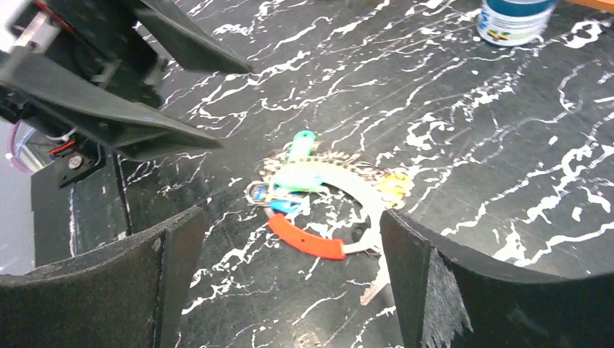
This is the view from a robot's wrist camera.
Weighing the surface at (x=561, y=204) against the surface at (x=594, y=30) for camera distance, the nearer is the surface at (x=561, y=204).
In the depth comparison of the surface at (x=36, y=217) and the surface at (x=597, y=128), the closer one is the surface at (x=597, y=128).
Of the surface at (x=275, y=143) and the surface at (x=479, y=216), the one in front from the camera's view is the surface at (x=479, y=216).
The distance from the camera to the surface at (x=430, y=268) is 9 centimeters.
